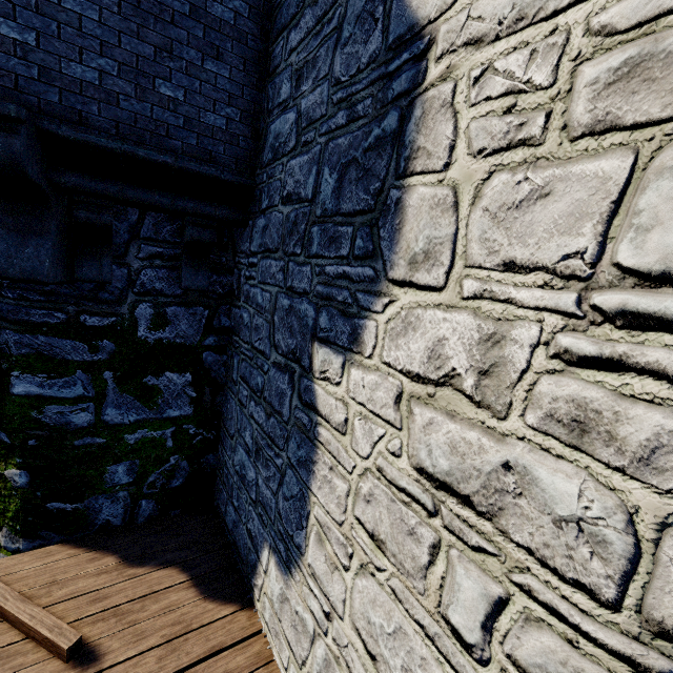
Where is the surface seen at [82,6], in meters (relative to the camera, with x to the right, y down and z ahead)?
(-2.11, -2.74, 2.79)

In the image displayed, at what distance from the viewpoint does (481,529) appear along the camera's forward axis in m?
1.45

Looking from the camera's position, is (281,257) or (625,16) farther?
(281,257)

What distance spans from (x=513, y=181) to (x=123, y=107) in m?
3.50

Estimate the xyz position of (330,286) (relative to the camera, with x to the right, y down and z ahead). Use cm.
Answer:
(-4, -37, 248)

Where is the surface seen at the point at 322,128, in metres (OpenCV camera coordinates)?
(-0.11, -1.61, 2.61)

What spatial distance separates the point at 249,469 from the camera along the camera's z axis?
385 cm

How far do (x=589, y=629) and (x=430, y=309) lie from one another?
130cm

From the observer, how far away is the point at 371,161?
6.91ft

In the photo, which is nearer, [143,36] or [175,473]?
[143,36]

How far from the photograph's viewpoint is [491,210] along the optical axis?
4.70 ft

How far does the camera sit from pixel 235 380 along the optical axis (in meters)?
4.36

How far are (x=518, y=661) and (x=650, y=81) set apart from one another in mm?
2066

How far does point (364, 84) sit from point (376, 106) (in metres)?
0.25

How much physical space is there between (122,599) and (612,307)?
486 cm

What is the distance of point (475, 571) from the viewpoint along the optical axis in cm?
147

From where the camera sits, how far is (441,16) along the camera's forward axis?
1671 mm

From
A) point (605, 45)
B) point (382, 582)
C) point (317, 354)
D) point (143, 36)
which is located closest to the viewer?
point (605, 45)

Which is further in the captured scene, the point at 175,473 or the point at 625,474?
the point at 175,473

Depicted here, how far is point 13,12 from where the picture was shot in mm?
2602

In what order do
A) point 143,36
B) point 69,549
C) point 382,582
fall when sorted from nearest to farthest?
point 382,582
point 143,36
point 69,549

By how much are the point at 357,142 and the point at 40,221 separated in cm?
299

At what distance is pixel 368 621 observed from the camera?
2062 millimetres
